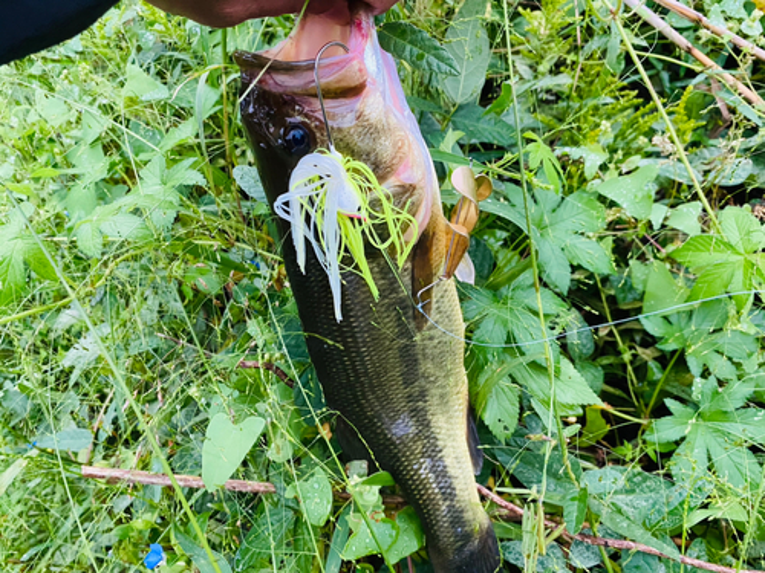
Q: How much is the width of the fishing lure near (341,214)?
A: 0.048 m
Q: how far away is the fishing lure near (341,214) from the camera in this shot
A: 0.307 m
Q: Please tell me the depth of the fishing hook near (319,87) as seen from the camera.
A: 0.310 m
Q: What length does the fishing lure near (341,214) have?
A: 0.116 m
